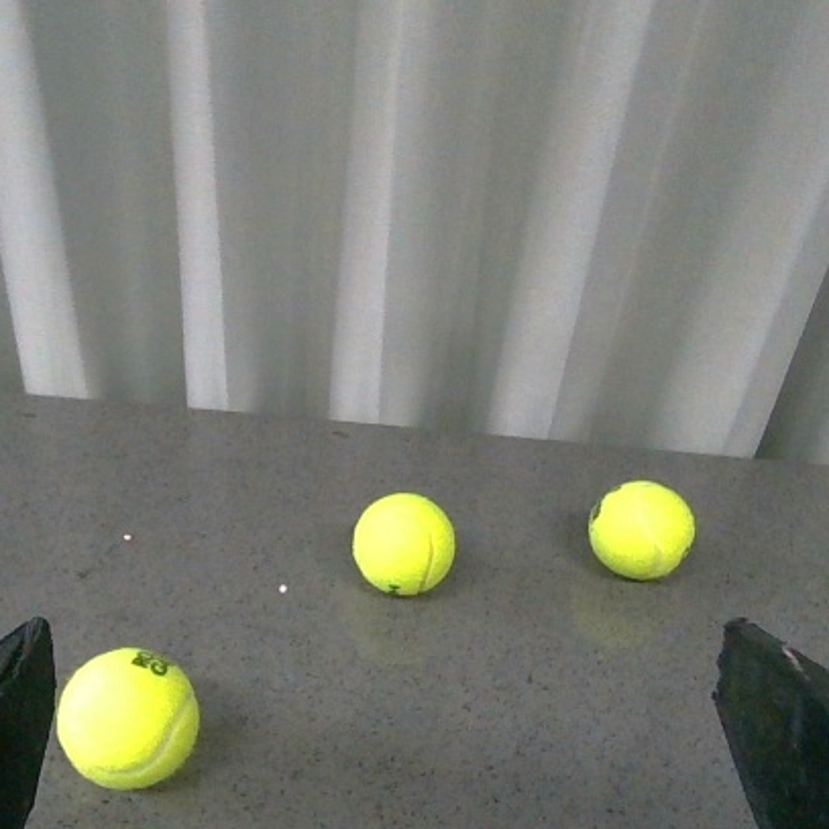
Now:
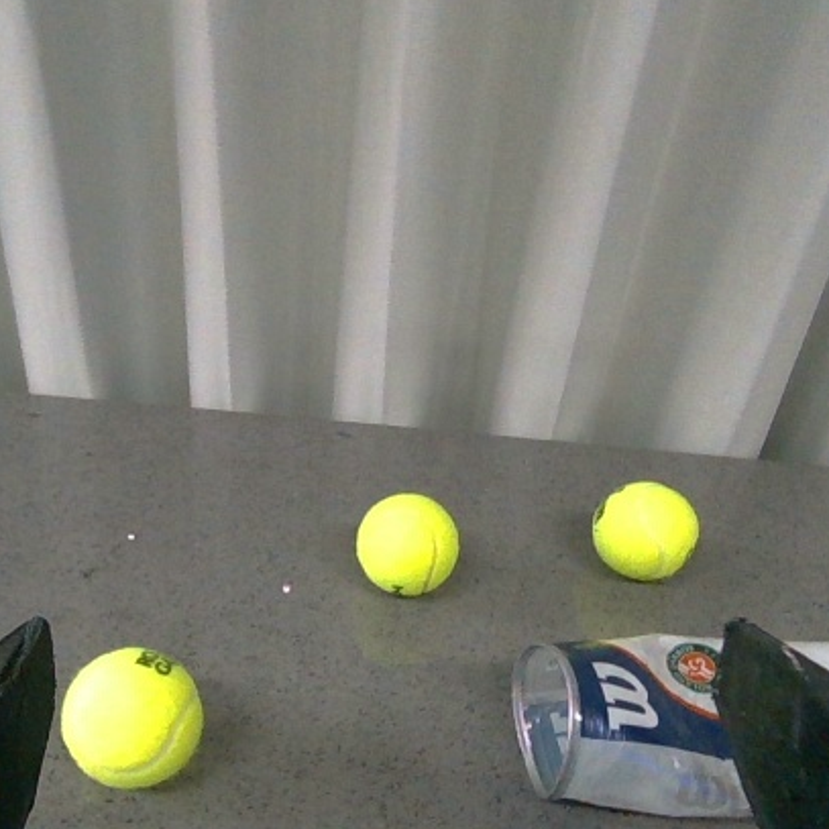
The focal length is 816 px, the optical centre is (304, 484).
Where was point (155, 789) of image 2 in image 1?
[152, 789]
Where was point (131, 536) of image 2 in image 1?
[127, 537]
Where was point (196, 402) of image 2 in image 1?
[192, 402]
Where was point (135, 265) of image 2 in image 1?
[131, 266]
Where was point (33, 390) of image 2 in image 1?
[29, 390]
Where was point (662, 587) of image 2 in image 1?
[659, 586]
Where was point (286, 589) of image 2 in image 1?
[282, 589]
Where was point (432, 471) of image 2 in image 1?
[429, 470]
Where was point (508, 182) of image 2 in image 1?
[504, 181]
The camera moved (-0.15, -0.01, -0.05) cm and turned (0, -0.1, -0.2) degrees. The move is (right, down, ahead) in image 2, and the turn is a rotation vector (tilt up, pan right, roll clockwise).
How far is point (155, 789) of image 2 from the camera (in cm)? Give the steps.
Match in image 1: (152, 789)
Lens distortion: small
Without the rotation = (152, 789) rotated by (0, 0.1, 0.2) degrees = (152, 788)
Parallax in x = 152 - 155 = -3 px, too small to triangulate
Estimated depth ~ 40.2 cm
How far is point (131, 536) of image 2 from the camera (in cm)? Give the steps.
Match in image 1: (127, 537)
Lens distortion: small
Without the rotation = (127, 537) rotated by (0, 0.1, 0.2) degrees = (128, 536)
Parallax in x = 128 - 131 = -3 px, too small to triangulate
Estimated depth ~ 58.2 cm
